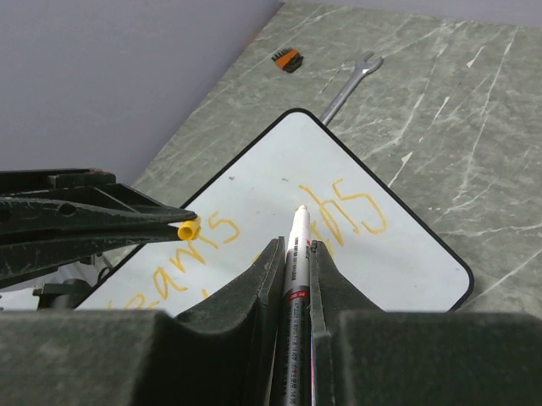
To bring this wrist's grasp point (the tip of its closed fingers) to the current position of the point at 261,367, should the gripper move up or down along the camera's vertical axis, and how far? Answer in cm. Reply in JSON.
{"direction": "down", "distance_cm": 1.8}

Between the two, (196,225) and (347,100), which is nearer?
(196,225)

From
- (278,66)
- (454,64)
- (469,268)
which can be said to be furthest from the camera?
(278,66)

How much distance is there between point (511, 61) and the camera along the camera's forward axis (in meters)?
0.513

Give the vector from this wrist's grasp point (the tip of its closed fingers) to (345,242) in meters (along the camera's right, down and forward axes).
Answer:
(0.073, 0.026, 0.260)

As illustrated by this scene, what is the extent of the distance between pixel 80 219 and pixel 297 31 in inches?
27.27

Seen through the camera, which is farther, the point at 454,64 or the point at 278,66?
the point at 278,66

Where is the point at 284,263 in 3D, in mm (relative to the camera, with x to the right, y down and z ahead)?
(5, 21, 130)

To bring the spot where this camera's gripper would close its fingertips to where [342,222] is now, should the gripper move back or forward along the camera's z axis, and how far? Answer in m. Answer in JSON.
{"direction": "forward", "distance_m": 0.264}

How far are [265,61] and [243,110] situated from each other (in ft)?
0.440

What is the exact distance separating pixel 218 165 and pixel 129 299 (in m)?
0.338

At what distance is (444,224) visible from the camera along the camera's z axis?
0.454 m

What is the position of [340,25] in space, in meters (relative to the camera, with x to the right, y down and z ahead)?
(0.142, -0.365, 0.740)

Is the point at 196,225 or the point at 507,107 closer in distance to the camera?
the point at 196,225

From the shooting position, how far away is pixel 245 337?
0.210 feet

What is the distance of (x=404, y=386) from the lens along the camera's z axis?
0.029 meters

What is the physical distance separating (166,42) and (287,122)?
47.8 centimetres

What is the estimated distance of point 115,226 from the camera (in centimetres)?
26.9

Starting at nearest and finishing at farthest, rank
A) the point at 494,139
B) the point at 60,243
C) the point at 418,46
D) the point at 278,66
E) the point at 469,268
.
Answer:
the point at 60,243 → the point at 469,268 → the point at 494,139 → the point at 418,46 → the point at 278,66

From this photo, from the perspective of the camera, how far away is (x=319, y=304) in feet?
0.272

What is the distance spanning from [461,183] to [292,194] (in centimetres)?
23.5

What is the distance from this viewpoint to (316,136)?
0.431m

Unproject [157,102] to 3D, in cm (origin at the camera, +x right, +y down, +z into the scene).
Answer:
(-24.1, -21.7, 82.2)

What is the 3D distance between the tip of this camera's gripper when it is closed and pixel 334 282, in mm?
52

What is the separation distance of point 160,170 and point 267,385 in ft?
2.467

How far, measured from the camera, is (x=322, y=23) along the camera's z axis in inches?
30.42

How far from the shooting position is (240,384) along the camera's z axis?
0.063 metres
